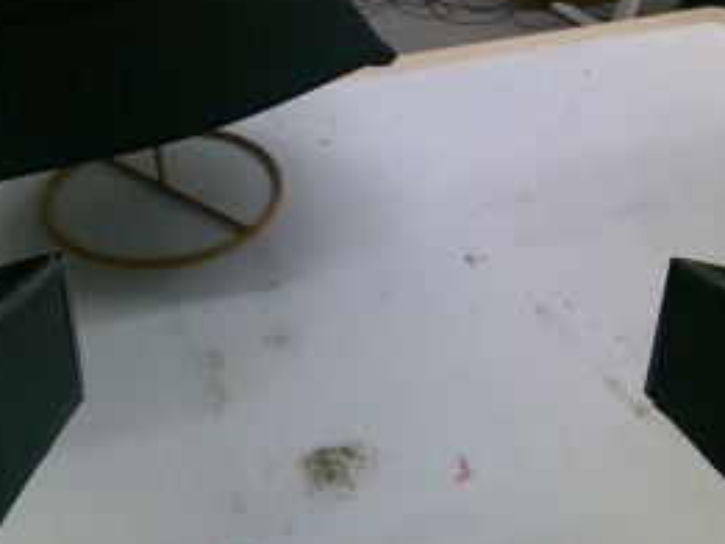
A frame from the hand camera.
(1) what is distance of the surface at (212, 356) to the camera
Report lengths in mm. Digits only.
Solution: 291
(2) How far away does the surface at (331, 373) sit from the point where this was shot, in mm? Digits only.
Solution: 291
(3) Seen from the camera, which is farther off, the surface at (373, 395) or the surface at (26, 154)?
Solution: surface at (373, 395)
(4) the depth at the surface at (162, 492), in mm? Digits only.
Solution: 238
(5) What's the distance to the surface at (343, 290) from the camera position, in mm? Digits only.
Solution: 333
(6) The surface at (551, 337): more than 600 millimeters from the lens or not?
Solution: No
(7) Between the surface at (212, 356) and the surface at (373, 395), how far is it, in mm? Digits only.
Solution: 80
